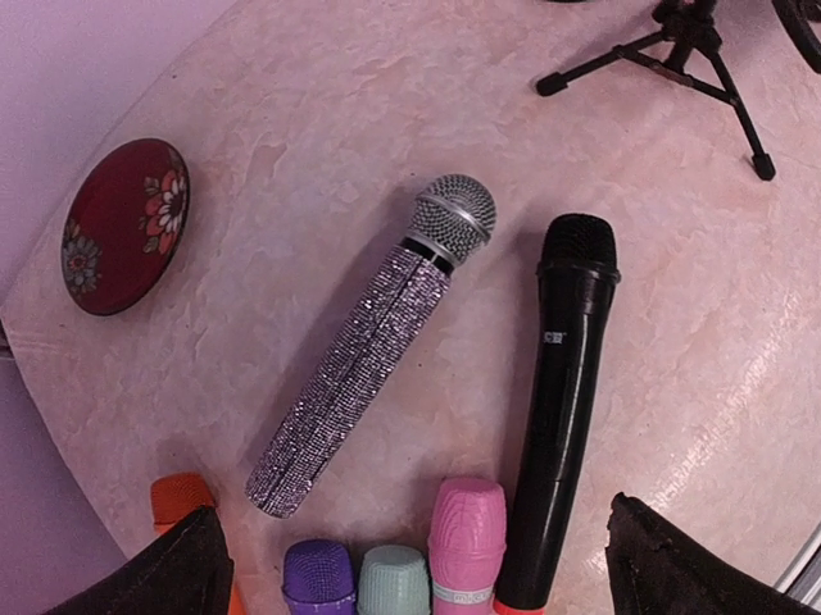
Prompt: What's the depth to the black microphone located at (580,276)? Roughly is fine. Spell it out.
Response: twenty-three centimetres

Prompt: how wide the silver-glitter microphone located at (454,217) is? Roughly is fine. Spell it out.
Response: four centimetres

Prompt: Can you tell me which is farther away, the silver-glitter microphone located at (454,217) or the red floral dish?
Response: the red floral dish

